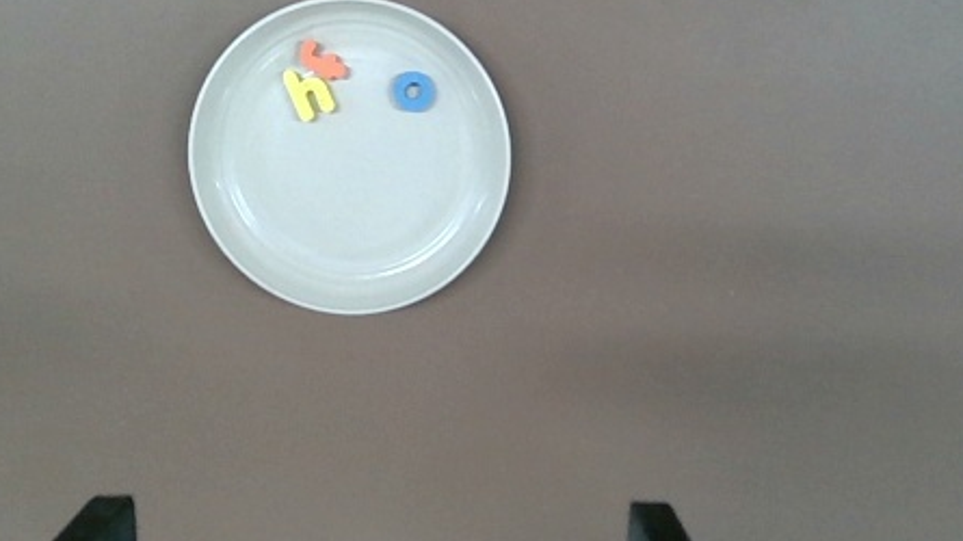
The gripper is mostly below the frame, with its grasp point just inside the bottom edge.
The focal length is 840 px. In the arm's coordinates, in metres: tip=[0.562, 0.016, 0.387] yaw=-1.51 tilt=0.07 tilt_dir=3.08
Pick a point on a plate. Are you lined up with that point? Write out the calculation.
Plate: at (349, 137)
Where the gripper would land: (427, 199)
Error right in the picture ≈ -0.049 m
Error up in the picture ≈ 0.040 m
Picture right, in the arm's axes = (cos(yaw), sin(yaw)) = (cos(-1.51), sin(-1.51)) = (0.061, -0.998)
Picture up, in the arm's axes = (-sin(yaw), cos(yaw)) = (0.998, 0.061)
Move = error right × picture right + error up × picture up = -0.049 × (0.061, -0.998) + 0.040 × (0.998, 0.061) = (0.037, 0.051) m
Target = tip + move = (0.562, 0.016) + (0.037, 0.051) = (0.599, 0.067) m
Length of the move = √(0.037² + 0.051²) = 0.063 m
Lined up (within 0.02 m)? 0.063 ≥ 0.02, so no
